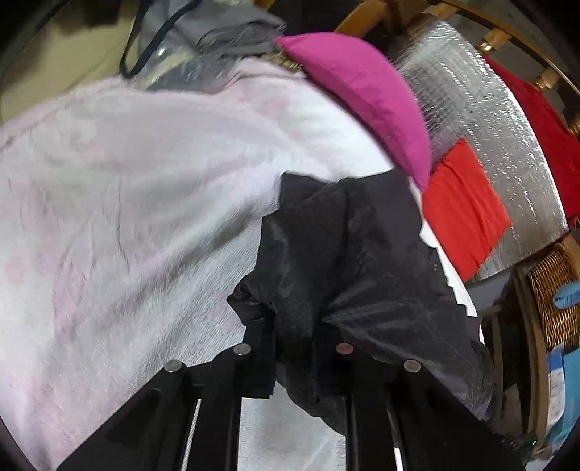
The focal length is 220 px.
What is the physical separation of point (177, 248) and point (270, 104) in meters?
0.324

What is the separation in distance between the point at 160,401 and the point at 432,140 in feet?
2.914

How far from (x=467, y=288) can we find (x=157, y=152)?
46.40 inches

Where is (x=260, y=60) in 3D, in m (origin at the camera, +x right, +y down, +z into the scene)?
(-0.052, -0.346, 0.298)

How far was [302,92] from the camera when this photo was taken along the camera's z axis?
33.1 cm

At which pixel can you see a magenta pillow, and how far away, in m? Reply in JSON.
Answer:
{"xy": [362, 94], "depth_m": 0.292}

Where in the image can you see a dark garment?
(348,260)

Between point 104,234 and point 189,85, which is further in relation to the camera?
point 189,85

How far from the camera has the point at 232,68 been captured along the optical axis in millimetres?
290

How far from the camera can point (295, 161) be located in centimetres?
30.7

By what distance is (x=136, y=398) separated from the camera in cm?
4.7

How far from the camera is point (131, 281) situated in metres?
0.122

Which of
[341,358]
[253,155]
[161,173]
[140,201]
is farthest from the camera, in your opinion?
[253,155]

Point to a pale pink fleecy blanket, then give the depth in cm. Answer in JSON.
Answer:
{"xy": [127, 203], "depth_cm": 14.3}

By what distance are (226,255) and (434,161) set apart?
79.1 centimetres

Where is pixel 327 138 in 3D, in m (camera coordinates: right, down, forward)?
(0.068, -0.192, 0.351)

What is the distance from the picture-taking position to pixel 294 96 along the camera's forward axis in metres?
0.332

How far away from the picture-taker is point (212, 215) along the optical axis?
17.9 cm

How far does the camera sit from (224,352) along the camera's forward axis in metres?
0.076

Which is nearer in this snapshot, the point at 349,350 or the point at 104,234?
the point at 349,350
